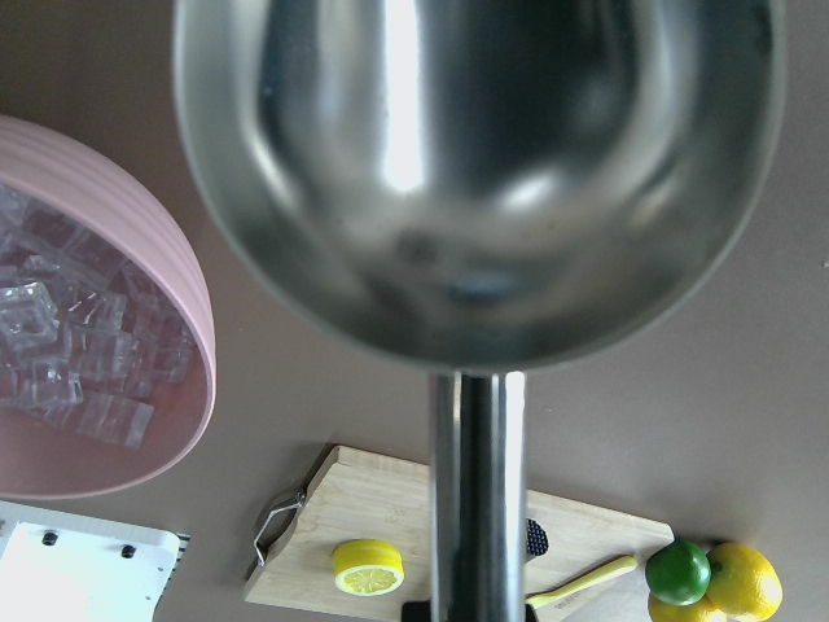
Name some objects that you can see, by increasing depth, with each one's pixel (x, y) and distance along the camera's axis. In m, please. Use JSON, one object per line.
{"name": "clear ice cube", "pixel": [13, 204], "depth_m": 0.254}
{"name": "clear ice cube", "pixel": [45, 228], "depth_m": 0.264}
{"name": "clear ice cube", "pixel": [95, 261], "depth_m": 0.279}
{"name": "clear ice cube", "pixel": [27, 311], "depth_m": 0.287}
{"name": "clear ice cube", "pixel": [88, 307], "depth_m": 0.295}
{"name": "clear ice cube", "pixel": [140, 288], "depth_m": 0.299}
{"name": "clear ice cube", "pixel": [60, 349], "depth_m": 0.299}
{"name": "clear ice cube", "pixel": [45, 382], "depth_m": 0.304}
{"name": "clear ice cube", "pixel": [99, 355], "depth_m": 0.305}
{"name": "clear ice cube", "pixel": [9, 377], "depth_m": 0.309}
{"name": "clear ice cube", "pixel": [169, 364], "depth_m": 0.312}
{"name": "clear ice cube", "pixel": [108, 419], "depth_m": 0.313}
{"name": "pink bowl", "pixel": [38, 460], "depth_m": 0.315}
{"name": "wooden cutting board", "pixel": [355, 493], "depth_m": 0.459}
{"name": "yellow lemon half", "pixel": [365, 566], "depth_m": 0.492}
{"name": "green lime", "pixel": [679, 573], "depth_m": 0.540}
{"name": "yellow knife", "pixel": [622, 565], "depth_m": 0.549}
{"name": "yellow lemon half", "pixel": [744, 583], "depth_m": 0.552}

